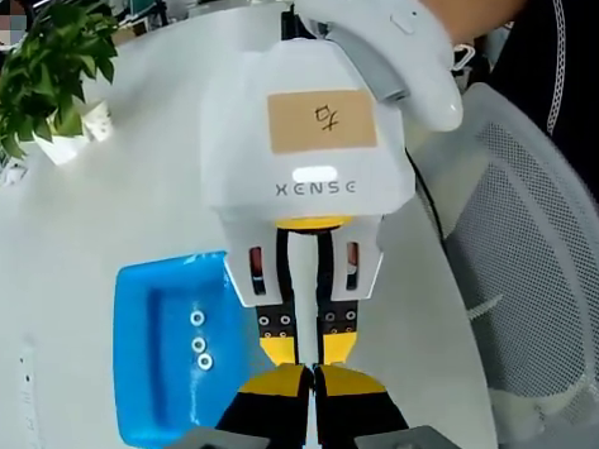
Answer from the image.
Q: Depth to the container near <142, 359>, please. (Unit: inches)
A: Roughly 8.0 in.
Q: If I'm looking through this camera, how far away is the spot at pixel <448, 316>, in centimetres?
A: Roughly 23.1 cm.
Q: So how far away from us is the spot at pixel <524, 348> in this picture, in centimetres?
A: Roughly 18.2 cm.
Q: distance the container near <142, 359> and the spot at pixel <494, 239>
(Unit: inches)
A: Roughly 15.6 in.
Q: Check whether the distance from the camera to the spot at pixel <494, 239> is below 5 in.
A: No.
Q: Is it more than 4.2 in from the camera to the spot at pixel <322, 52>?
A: No.
